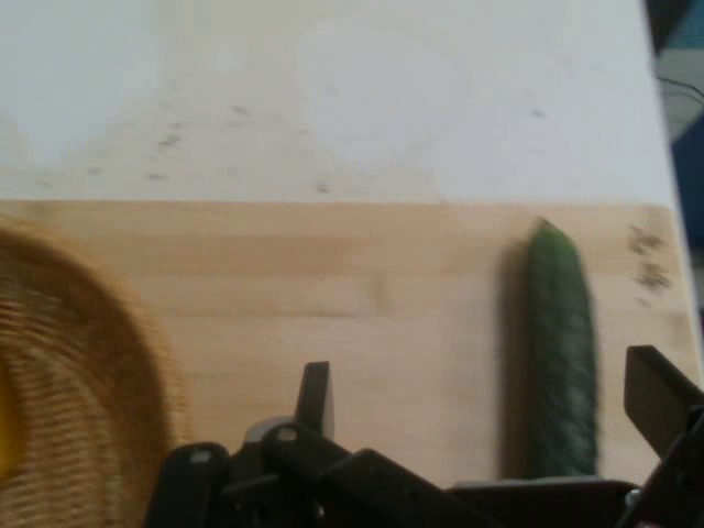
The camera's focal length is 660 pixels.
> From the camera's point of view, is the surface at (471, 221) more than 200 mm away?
yep
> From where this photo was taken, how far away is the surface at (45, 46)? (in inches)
17.2 in
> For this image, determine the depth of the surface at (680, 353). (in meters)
0.385 m
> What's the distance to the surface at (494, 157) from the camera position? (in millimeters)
434 mm
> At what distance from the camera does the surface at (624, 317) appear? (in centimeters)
39.0 cm
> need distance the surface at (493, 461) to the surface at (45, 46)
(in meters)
0.378 m
